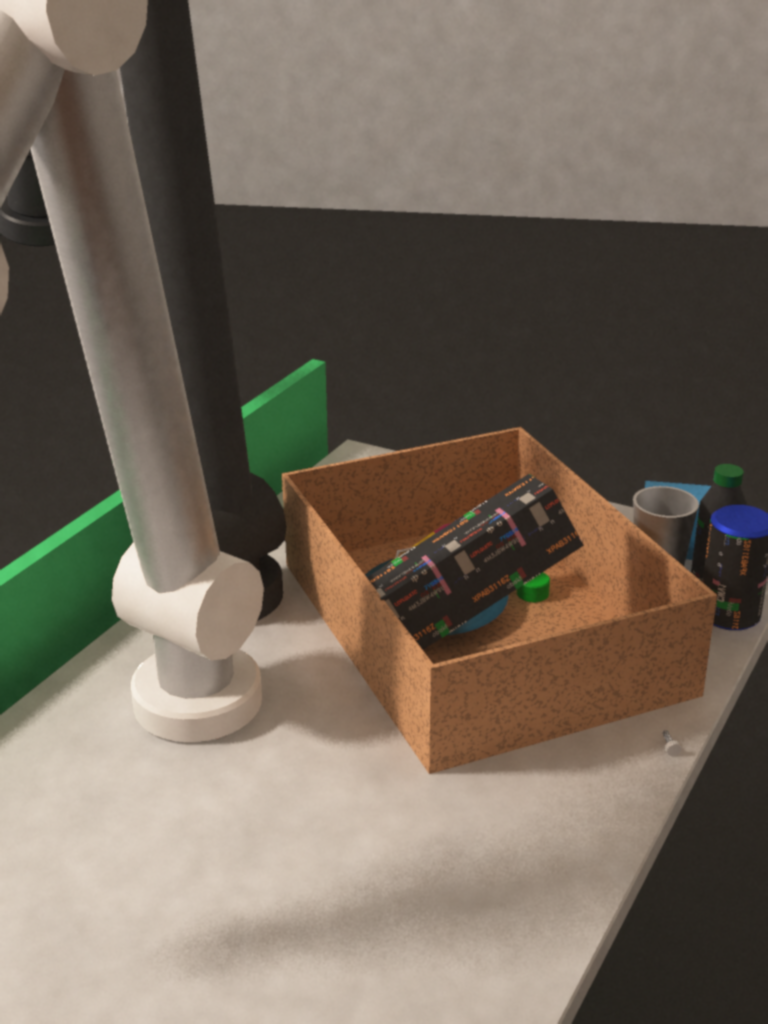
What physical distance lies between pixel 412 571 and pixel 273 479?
1.693 ft

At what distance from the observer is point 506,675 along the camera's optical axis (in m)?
1.238

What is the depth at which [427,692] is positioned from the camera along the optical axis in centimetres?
121.7

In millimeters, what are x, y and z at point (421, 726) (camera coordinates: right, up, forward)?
(34, -197, 1250)

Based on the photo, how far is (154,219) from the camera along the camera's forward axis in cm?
130.0

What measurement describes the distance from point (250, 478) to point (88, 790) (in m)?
0.380

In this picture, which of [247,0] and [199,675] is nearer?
[199,675]

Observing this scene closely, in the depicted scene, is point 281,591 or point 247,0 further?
point 247,0

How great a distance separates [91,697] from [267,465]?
49.4 centimetres

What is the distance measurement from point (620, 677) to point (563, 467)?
1.022 feet

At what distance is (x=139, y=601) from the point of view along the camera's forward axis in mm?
1257

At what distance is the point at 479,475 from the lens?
5.324 ft

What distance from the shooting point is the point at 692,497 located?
1485mm

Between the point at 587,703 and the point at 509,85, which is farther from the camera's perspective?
the point at 509,85

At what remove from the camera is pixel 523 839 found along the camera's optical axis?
1181mm

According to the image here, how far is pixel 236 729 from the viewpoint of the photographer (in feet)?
4.288

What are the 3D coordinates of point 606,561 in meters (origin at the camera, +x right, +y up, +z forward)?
(0.242, -0.054, 1.478)
